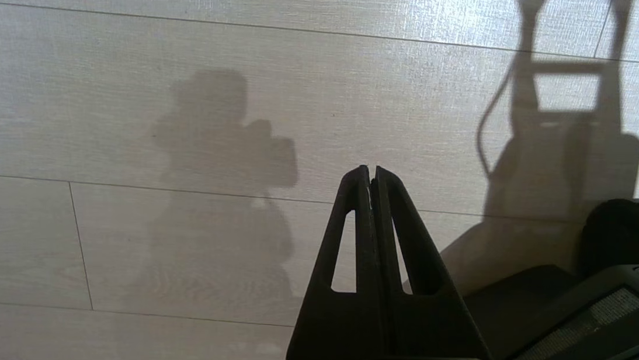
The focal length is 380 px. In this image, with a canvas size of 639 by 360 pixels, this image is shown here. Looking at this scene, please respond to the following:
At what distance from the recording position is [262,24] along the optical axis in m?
0.412

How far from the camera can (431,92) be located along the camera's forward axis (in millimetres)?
425

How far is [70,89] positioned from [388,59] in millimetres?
361

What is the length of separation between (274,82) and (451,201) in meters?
0.256

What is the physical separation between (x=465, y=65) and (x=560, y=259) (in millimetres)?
290

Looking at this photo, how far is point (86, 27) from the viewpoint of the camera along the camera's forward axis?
1.389 feet

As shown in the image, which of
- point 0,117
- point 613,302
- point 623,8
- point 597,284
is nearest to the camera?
point 613,302

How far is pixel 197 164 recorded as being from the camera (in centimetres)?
46.8

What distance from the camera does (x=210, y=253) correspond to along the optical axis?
1.668 ft

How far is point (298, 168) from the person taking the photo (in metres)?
0.463

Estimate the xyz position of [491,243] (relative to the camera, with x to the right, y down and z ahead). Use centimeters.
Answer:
(22.5, 8.3, 48.2)

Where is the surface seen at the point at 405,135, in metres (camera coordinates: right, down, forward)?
(0.101, -0.052, 0.443)

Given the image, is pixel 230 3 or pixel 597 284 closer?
pixel 597 284

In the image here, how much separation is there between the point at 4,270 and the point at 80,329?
0.429ft

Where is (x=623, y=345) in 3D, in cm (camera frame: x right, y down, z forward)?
(21.0, 11.4, 24.5)

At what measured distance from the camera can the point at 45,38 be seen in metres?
0.430

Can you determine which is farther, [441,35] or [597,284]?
[441,35]

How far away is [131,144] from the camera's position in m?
0.465

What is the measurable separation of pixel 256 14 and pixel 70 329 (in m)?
0.526

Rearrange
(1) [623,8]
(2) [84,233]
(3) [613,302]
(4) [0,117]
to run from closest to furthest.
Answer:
1. (3) [613,302]
2. (1) [623,8]
3. (4) [0,117]
4. (2) [84,233]

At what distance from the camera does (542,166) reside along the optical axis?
1.462ft

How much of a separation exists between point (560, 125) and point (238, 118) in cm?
37.3

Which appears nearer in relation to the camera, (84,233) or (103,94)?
(103,94)
